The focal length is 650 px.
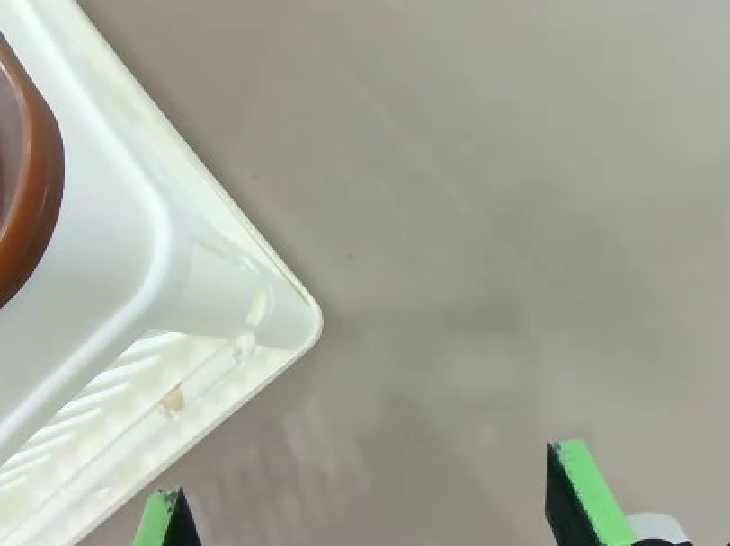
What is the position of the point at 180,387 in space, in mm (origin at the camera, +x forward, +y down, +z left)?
(181, 33, 53)

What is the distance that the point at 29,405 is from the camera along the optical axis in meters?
0.10

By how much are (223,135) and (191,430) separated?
0.13m

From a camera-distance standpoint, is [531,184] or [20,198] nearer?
[20,198]

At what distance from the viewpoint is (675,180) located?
260mm

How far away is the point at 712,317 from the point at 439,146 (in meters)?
0.14

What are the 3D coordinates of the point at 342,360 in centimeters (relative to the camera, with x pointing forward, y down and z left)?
(26.3, 3.5, 0.9)

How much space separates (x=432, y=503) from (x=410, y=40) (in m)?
0.20

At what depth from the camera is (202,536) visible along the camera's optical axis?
0.26 metres

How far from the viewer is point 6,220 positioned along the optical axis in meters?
0.07

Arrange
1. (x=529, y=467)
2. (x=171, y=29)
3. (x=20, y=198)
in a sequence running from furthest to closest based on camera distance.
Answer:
1. (x=171, y=29)
2. (x=529, y=467)
3. (x=20, y=198)

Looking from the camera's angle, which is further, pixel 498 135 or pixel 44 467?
pixel 498 135

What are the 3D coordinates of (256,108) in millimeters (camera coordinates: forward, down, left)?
(284, -74, 49)

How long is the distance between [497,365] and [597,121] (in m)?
0.12

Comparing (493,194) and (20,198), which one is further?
(493,194)

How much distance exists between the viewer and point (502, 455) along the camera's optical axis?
9.89 inches

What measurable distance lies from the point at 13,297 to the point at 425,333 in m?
0.20

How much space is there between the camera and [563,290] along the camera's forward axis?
0.26 meters

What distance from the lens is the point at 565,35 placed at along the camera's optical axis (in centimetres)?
27.5

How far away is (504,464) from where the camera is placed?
0.822 ft

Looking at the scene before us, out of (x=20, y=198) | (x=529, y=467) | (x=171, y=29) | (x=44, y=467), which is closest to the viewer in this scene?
(x=20, y=198)

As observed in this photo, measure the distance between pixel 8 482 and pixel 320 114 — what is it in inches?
7.89

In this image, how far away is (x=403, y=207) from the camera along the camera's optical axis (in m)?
0.27
